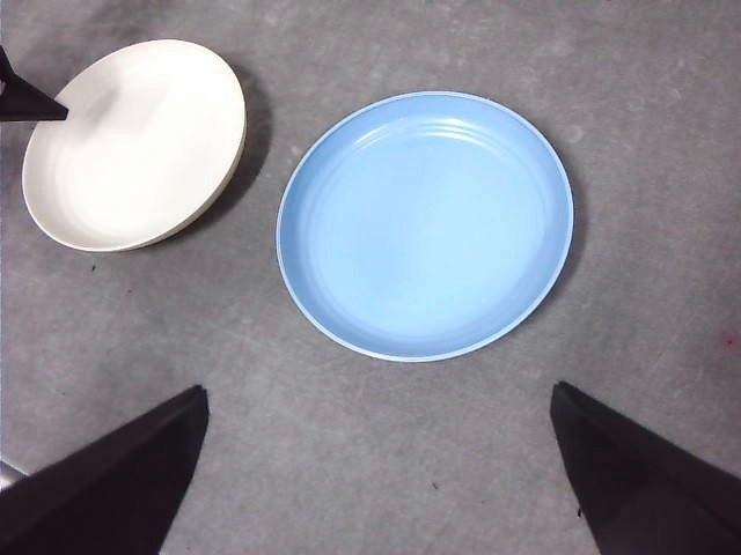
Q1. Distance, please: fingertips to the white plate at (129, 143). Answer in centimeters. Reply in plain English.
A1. The straight-line distance between the gripper tips and the white plate at (129, 143) is 42.6 centimeters.

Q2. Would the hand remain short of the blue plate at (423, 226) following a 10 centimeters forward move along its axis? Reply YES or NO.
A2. YES

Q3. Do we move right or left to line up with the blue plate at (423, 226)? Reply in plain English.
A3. Measured against the claw, the blue plate at (423, 226) lies right.

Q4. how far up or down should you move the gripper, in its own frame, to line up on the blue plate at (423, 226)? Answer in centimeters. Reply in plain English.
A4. The up/down offset of the blue plate at (423, 226) from the tool axis, in the gripper frame, is 2.9 centimeters down.

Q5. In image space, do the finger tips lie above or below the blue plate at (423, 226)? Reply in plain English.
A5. In the 2D image, the finger tips are below the blue plate at (423, 226).

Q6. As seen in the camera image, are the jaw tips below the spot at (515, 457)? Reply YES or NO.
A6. NO.

